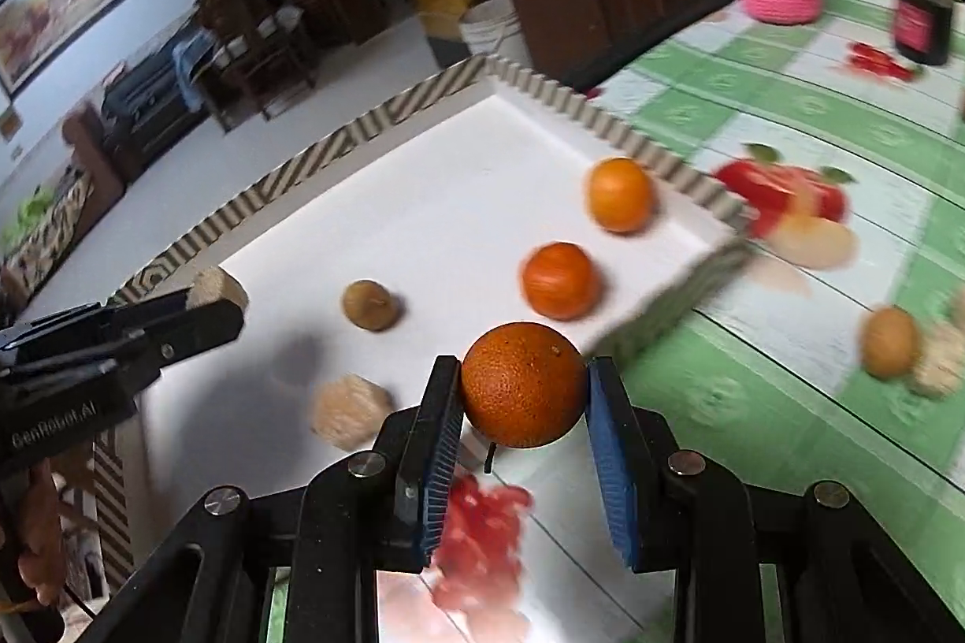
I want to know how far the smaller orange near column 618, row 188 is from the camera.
From the viewpoint of this photo, the smaller orange near column 618, row 188 is 21.2 centimeters away.
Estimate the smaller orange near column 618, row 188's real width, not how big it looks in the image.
The breadth of the smaller orange near column 618, row 188 is about 3.2 centimeters.
